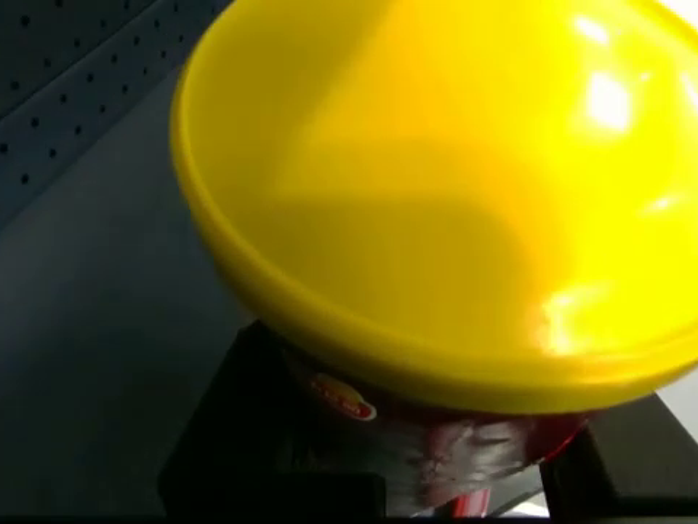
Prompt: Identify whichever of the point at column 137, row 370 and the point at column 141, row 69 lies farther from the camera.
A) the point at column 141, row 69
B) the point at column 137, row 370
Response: A) the point at column 141, row 69

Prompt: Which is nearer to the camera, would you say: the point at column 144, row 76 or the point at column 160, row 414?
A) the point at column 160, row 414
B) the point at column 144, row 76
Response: A) the point at column 160, row 414

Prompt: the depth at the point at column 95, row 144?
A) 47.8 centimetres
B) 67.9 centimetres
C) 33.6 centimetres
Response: C) 33.6 centimetres

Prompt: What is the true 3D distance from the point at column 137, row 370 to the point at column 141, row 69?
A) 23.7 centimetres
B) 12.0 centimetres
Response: A) 23.7 centimetres

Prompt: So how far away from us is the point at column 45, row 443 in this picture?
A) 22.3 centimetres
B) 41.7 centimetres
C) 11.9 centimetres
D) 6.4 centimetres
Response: A) 22.3 centimetres

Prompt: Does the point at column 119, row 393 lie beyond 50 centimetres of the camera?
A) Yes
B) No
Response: B) No

